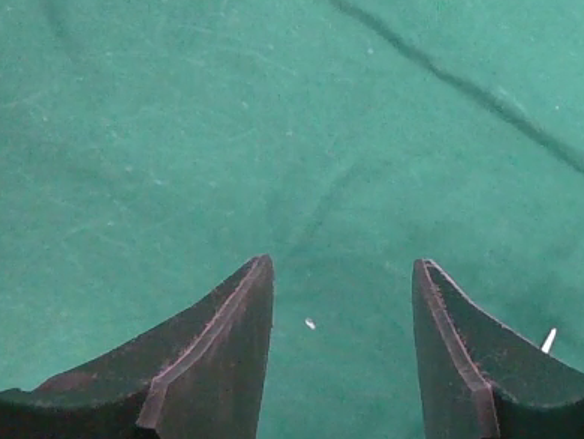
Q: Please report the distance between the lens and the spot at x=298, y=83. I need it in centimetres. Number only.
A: 26.3
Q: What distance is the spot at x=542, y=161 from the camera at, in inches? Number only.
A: 10.8
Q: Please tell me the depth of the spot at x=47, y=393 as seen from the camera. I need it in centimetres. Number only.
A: 7.4
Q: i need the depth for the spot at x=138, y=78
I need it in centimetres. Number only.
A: 25.8
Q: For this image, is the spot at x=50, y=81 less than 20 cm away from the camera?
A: no
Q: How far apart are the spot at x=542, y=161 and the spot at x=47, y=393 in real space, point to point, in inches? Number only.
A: 10.1
